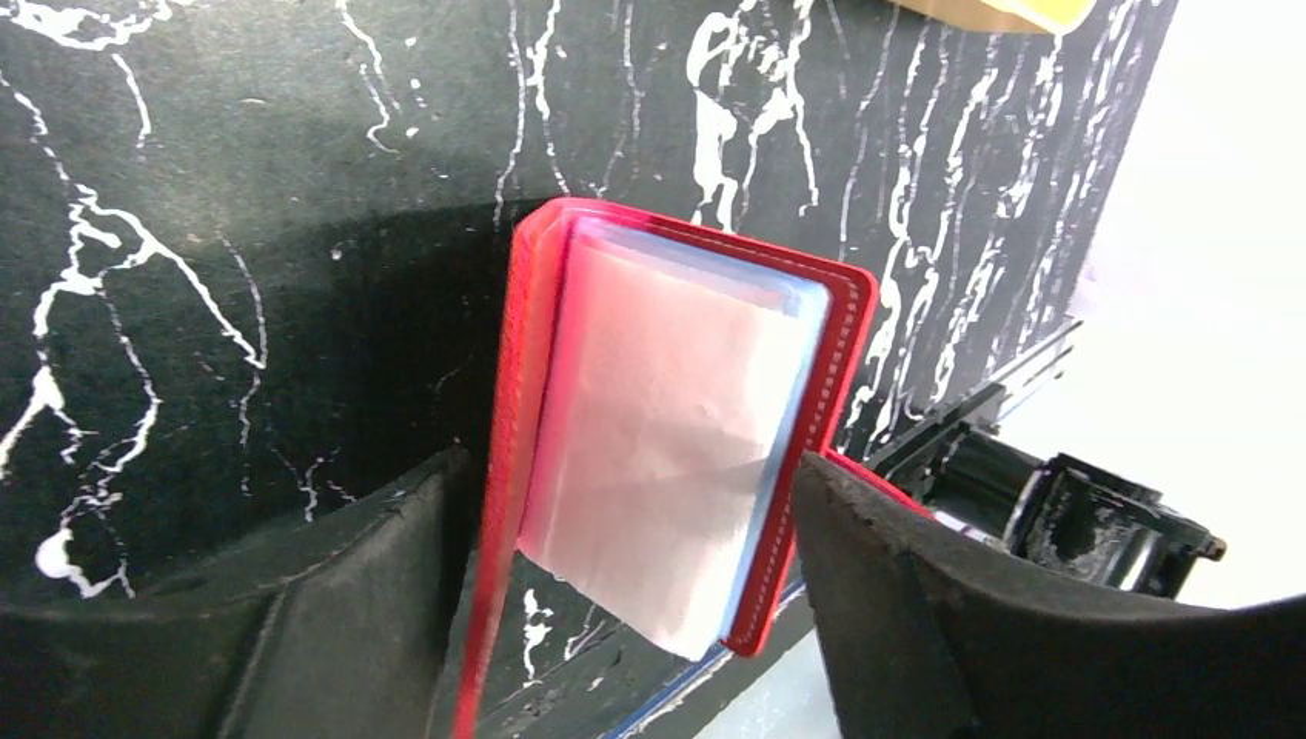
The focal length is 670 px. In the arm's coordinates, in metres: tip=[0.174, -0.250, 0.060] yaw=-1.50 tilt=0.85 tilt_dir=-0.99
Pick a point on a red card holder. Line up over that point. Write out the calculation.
Red card holder: at (536, 262)
Going straight down, the gripper lands at: (630, 455)
Gap right in the picture: about -0.015 m
Gap up in the picture: about 0.046 m
Picture right, in the arm's axes = (cos(yaw), sin(yaw)) = (cos(-1.50), sin(-1.50)) = (0.071, -0.997)
Picture up, in the arm's axes = (-sin(yaw), cos(yaw)) = (0.997, 0.071)
Move = gap right * picture right + gap up * picture up = -0.015 * (0.071, -0.997) + 0.046 * (0.997, 0.071) = (0.045, 0.018) m
Target = tip + move = (0.174, -0.250) + (0.045, 0.018) = (0.219, -0.232) m
Length of the move = sqrt(0.045^2 + 0.018^2) = 0.048 m
Already lined up (within 0.02 m)? 0.048 >= 0.02, so no
